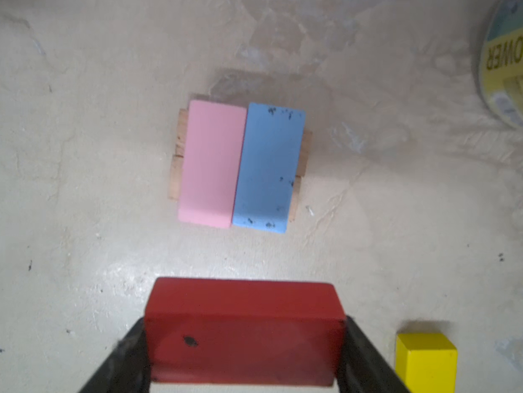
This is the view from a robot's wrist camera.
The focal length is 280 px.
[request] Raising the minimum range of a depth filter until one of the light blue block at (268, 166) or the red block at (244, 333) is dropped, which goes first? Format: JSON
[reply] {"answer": "the red block"}
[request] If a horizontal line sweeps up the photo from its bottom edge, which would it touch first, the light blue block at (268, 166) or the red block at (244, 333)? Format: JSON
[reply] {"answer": "the red block"}
